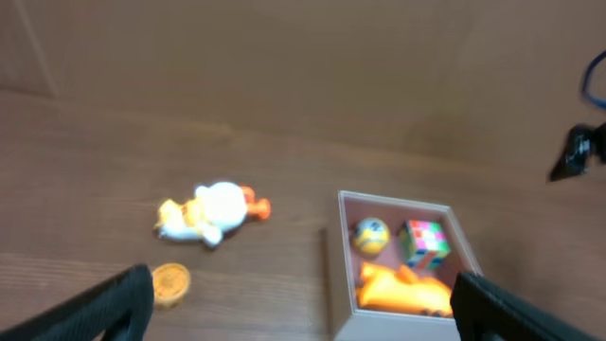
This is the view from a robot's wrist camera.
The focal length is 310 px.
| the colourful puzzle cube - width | 6.8 centimeters |
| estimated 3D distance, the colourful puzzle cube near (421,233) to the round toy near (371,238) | 8.9 centimeters |
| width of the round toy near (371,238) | 5.4 centimeters |
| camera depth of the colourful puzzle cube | 50.5 centimeters |
